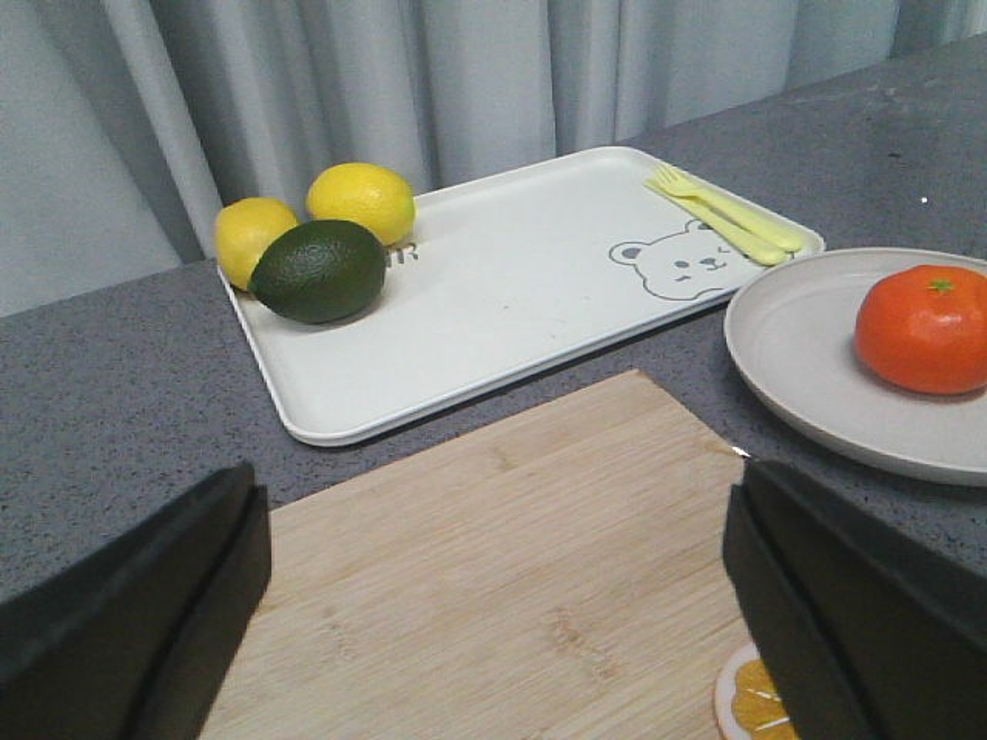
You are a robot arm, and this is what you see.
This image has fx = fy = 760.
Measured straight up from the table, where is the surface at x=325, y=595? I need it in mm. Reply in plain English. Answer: It's 18 mm up.
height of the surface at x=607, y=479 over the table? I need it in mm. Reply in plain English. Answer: It's 17 mm up.
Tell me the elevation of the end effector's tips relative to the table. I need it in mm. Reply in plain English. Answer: The tips are 181 mm up.
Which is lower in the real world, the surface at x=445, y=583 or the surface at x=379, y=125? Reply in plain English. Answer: The surface at x=445, y=583 is lower.
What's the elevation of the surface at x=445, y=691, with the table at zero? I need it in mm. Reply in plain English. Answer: It's 18 mm up.
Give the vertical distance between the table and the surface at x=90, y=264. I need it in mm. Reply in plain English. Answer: It's 18 mm up.
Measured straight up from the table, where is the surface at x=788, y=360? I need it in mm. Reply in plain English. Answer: Its height is 0 mm.
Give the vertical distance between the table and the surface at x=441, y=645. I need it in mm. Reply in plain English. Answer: Its height is 18 mm.
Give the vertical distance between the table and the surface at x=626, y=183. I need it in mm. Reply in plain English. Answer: Its height is 0 mm.
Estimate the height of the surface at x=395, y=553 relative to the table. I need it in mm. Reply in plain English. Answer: It's 18 mm up.
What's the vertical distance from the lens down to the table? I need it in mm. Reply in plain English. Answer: It's 274 mm up.
